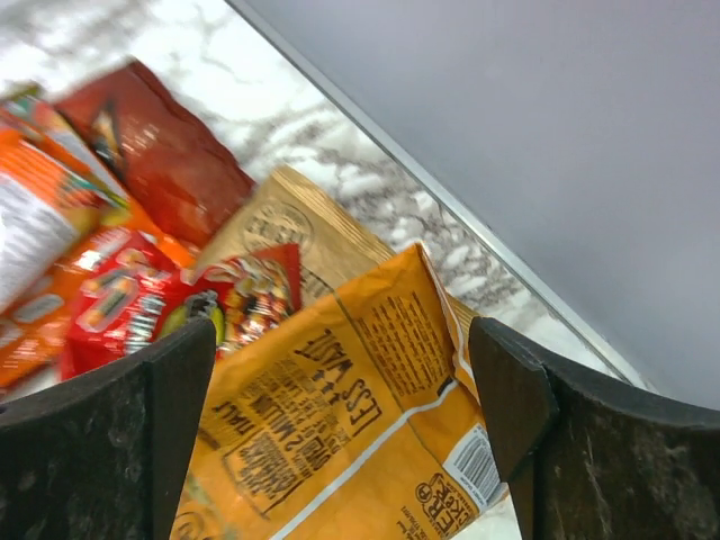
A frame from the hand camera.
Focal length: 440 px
In image terms, to be aligned with the gripper, the small red packet at (129, 304) must travel to the right.
The small red packet at (129, 304) reaches the orange-yellow bag at (338, 450) after moving, by the camera's directions, 0.087 m to the right, 0.071 m down and 0.024 m forward.
